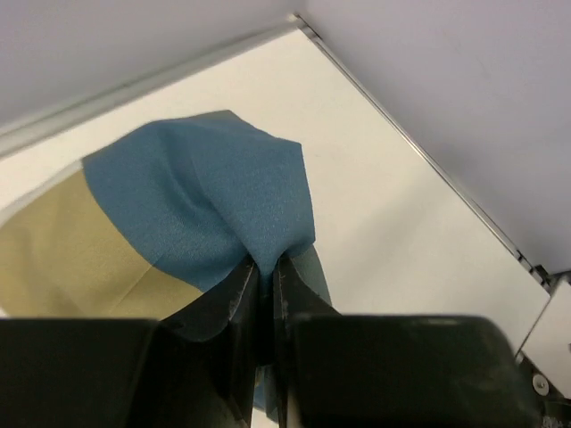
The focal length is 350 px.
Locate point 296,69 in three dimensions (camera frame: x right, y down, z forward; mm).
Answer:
(28, -281, 653)

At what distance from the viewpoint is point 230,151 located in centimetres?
14.6

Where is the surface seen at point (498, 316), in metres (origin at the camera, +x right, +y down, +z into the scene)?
(0.363, 0.163, 0.578)

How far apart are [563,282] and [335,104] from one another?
1.769 ft

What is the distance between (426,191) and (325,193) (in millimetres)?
202

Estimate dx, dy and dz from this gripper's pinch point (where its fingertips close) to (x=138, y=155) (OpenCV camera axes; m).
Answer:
(-0.062, -0.047, 0.014)

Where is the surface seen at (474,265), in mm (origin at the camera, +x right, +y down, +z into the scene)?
(335, 79, 602)

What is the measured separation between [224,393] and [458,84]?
0.668m

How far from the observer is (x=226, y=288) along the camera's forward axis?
0.332 feet

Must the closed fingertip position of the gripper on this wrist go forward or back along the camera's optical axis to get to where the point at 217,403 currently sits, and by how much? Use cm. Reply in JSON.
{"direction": "back", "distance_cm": 8.2}

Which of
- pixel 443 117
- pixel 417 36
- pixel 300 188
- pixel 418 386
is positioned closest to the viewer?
pixel 418 386

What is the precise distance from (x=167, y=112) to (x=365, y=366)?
57.8 cm

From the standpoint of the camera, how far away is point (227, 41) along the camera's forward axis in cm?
64.1

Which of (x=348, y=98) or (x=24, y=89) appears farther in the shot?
(x=348, y=98)

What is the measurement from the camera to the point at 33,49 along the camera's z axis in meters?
0.412

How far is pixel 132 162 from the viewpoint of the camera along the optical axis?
0.537ft

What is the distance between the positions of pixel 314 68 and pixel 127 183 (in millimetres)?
590

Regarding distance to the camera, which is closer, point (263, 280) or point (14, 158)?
point (263, 280)

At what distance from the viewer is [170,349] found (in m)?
0.043

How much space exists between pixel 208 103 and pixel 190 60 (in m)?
0.102

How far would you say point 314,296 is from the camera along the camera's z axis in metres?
0.095

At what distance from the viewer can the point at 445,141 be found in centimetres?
67.3

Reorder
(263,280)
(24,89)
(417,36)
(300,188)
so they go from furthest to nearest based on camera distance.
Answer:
(417,36), (24,89), (300,188), (263,280)

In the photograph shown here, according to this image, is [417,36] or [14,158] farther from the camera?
[417,36]

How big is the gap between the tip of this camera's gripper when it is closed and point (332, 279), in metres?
0.386

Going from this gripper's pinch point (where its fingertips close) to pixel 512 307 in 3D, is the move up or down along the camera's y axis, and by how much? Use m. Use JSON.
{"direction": "down", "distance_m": 0.134}

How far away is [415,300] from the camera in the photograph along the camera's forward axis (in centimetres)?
54.5
